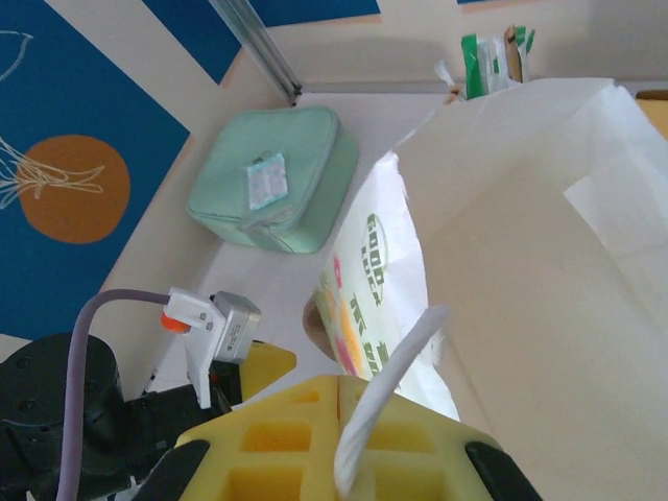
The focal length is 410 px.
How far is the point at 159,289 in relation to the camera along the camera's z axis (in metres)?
0.750

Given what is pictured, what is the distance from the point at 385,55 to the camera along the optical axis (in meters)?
0.725

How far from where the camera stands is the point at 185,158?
0.740m

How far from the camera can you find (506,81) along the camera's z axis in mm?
402

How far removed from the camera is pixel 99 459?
0.791 feet

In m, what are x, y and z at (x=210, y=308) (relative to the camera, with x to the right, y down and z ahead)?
(-0.085, 0.040, 0.286)

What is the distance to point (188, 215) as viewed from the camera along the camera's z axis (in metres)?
0.773

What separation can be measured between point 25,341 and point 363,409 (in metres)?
0.695

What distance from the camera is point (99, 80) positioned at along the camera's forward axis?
1.942ft

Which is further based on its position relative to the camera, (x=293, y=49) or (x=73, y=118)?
(x=293, y=49)

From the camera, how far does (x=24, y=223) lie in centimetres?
55.1

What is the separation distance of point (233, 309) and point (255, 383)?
0.437 ft

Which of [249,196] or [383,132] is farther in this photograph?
[383,132]

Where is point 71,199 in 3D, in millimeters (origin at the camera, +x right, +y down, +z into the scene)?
(-380, -74, 593)

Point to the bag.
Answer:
[522, 261]

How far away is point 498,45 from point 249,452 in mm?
439

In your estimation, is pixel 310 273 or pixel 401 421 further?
pixel 310 273

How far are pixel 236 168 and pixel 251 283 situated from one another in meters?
0.195

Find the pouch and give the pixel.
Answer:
(271, 183)
